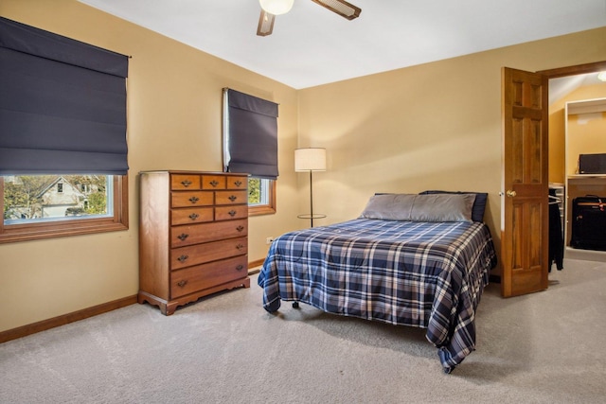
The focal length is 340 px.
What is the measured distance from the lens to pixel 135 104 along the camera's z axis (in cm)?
292

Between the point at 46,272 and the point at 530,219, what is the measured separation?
4055mm

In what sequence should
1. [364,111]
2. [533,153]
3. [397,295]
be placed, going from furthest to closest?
[364,111], [533,153], [397,295]

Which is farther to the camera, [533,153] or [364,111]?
[364,111]

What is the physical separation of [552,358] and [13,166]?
353cm

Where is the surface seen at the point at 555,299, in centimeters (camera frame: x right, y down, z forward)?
(220, 85, 296)

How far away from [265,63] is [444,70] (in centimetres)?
203

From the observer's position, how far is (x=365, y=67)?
13.4 ft

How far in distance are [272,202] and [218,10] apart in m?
2.37

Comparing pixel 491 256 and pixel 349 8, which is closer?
pixel 349 8

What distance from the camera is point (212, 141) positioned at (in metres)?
3.64

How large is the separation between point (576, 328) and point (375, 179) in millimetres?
2487

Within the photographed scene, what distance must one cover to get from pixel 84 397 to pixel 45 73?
6.89 feet

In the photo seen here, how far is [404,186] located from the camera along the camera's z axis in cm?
411

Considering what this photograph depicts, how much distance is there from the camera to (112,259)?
279cm

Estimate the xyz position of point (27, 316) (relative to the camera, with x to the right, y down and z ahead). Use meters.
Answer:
(-1.89, 0.79, 2.33)

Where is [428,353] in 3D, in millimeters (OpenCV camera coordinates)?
(758, 916, 2047)

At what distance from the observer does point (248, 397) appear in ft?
5.35

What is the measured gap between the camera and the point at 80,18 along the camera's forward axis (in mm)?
2557

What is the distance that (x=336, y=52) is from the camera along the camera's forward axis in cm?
361

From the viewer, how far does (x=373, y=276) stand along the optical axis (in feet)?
7.13

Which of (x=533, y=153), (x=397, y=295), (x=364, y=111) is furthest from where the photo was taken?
(x=364, y=111)

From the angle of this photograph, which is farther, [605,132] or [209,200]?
[605,132]
